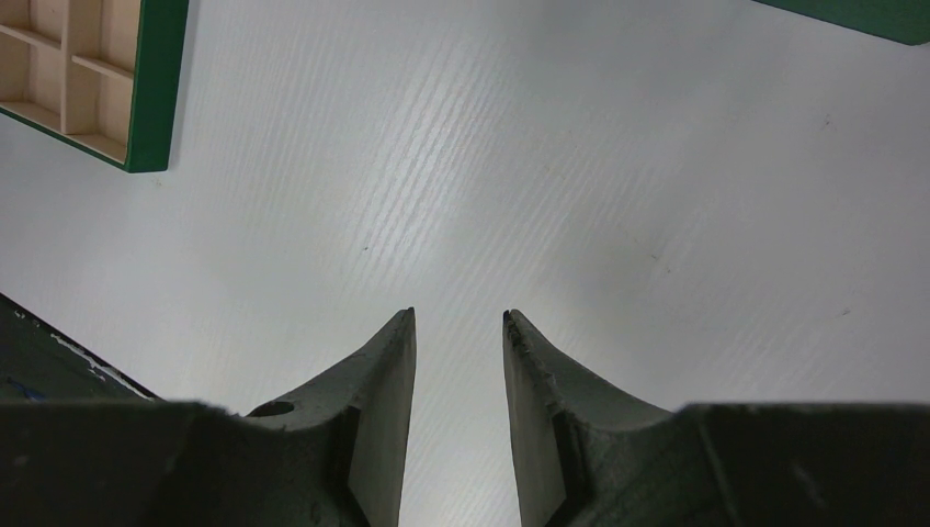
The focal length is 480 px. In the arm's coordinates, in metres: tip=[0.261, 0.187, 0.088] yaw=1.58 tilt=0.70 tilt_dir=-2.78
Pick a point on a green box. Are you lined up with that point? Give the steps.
Green box: pixel (91, 52)
Going straight down, the gripper lands at: (506, 263)
Error right in the picture ~ -0.224 m
Error up in the picture ~ 0.102 m
Picture right, in the arm's axes = (cos(yaw), sin(yaw)) = (cos(1.58), sin(1.58)) = (-0.009, 1.000)
Picture up, in the arm's axes = (-sin(yaw), cos(yaw)) = (-1.000, -0.009)
Move = error right * picture right + error up * picture up = -0.224 * (-0.009, 1.000) + 0.102 * (-1.000, -0.009) = (-0.100, -0.225) m
New position = tip + move = (0.261, 0.187) + (-0.100, -0.225) = (0.161, -0.038) m
Length of the move = sqrt((-0.100)**2 + (-0.225)**2) = 0.246 m
Lined up (within 0.02 m)? 0.246 >= 0.02, so no
